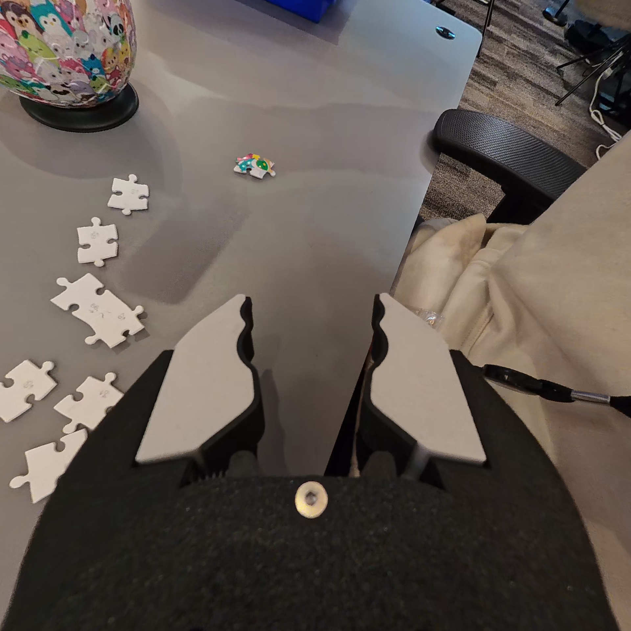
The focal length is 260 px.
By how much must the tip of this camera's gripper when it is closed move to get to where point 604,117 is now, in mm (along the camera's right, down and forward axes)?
(2138, -1453, 1816)

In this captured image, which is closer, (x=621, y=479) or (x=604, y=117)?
(x=621, y=479)

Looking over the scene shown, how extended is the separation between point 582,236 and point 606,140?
2.73m

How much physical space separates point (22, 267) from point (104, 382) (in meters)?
0.10

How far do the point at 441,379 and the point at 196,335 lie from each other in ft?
0.27

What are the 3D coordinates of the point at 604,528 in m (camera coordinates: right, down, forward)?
(0.168, 0.124, 0.154)

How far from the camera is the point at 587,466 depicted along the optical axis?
0.545ft

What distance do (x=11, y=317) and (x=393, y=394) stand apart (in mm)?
241

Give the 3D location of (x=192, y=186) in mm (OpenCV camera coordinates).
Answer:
(-110, -116, 237)

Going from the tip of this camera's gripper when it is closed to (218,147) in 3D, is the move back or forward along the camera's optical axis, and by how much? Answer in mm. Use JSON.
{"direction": "forward", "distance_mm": 116}

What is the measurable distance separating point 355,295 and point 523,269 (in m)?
0.14

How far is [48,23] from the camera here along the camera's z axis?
16.4 cm

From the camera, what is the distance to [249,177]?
0.833ft

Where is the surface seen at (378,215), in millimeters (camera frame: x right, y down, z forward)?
(65, -103, 271)

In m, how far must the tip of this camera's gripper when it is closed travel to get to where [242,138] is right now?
0.23

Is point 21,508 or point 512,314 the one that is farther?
point 512,314

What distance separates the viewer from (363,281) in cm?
23.8

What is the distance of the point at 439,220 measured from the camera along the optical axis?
372 millimetres

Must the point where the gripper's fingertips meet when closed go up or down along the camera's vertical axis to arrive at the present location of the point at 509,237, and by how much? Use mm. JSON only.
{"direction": "up", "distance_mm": 73}

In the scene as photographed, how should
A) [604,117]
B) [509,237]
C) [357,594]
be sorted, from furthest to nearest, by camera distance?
[604,117] → [509,237] → [357,594]

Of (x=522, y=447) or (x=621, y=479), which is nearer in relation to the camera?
(x=522, y=447)

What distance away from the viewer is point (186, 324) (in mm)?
193

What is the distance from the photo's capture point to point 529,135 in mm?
338

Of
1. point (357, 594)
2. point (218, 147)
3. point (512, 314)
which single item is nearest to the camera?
point (357, 594)

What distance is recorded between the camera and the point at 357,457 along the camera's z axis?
0.19 meters

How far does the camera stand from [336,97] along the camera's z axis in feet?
1.07

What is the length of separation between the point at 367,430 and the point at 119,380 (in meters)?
0.17
